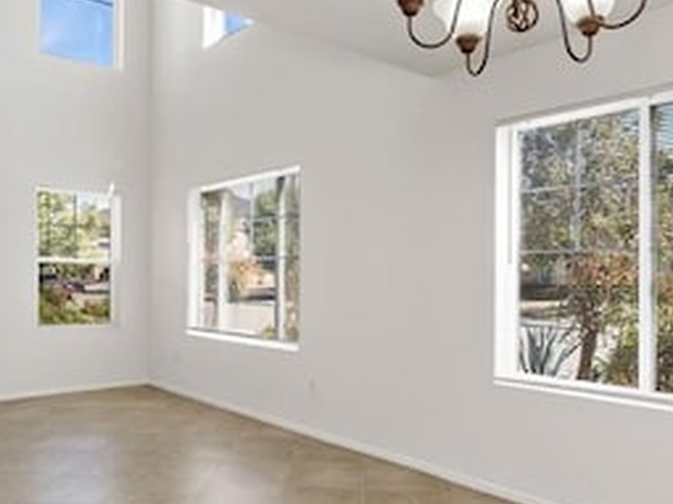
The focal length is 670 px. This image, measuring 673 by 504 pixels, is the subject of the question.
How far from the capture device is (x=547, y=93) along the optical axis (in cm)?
360

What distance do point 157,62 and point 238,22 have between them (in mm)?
1489

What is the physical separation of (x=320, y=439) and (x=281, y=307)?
1.16 meters

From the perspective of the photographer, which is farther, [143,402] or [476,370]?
[143,402]

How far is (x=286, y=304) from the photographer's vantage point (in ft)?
18.0

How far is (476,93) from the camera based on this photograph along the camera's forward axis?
3951 mm

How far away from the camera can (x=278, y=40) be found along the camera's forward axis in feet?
17.9

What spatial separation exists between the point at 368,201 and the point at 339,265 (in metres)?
0.53

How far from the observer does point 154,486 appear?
375 centimetres

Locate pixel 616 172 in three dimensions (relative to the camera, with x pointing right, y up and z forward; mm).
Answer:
(1386, 388, 3465)

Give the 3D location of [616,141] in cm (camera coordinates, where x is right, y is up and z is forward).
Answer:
(139, 55, 347)

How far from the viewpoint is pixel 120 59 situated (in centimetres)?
721

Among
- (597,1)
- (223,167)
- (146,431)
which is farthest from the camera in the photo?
(223,167)

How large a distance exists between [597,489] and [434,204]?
182 centimetres

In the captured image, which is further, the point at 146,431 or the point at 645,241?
the point at 146,431

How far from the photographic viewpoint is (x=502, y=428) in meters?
3.77

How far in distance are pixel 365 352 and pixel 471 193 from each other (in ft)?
4.47

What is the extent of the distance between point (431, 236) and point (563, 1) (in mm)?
2234

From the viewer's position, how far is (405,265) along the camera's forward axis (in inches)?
172

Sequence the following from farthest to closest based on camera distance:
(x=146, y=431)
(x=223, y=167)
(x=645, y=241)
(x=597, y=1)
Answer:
(x=223, y=167), (x=146, y=431), (x=645, y=241), (x=597, y=1)

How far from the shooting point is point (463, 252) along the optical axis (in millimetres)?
3998

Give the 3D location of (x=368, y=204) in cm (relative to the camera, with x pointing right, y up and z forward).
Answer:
(20, 31, 463)

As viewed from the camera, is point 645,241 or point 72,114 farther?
point 72,114
